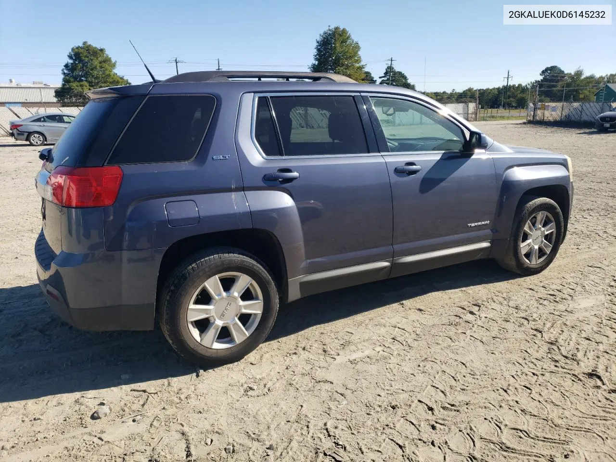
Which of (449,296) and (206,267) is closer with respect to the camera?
(206,267)

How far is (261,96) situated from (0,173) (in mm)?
12009

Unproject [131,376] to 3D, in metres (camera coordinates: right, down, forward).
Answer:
(-1.20, 0.98, 3.31)

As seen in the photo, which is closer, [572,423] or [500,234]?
[572,423]

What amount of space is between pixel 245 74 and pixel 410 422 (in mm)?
2744

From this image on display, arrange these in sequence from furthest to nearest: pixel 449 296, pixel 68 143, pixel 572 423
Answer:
pixel 449 296, pixel 68 143, pixel 572 423

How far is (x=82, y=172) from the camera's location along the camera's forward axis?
9.70ft

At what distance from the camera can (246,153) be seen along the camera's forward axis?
3.36 m

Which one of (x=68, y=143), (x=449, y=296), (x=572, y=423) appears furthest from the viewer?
(x=449, y=296)

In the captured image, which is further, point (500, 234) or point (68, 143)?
point (500, 234)

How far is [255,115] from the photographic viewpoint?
3.48 m

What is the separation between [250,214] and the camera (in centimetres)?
329

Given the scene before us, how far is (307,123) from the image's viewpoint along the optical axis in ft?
12.3

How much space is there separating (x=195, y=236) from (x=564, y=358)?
269 cm

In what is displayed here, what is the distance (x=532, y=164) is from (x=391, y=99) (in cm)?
167

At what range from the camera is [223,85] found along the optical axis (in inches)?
136

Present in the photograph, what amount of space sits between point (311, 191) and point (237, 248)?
0.66 metres

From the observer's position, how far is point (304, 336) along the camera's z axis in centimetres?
388

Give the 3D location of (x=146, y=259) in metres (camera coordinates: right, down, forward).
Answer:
(-1.01, 0.18, 3.05)

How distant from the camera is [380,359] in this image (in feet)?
11.4

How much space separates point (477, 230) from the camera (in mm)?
4465

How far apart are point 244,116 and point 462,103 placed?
1918 inches

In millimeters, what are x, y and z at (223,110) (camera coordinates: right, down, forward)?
(-585, -827, 3365)
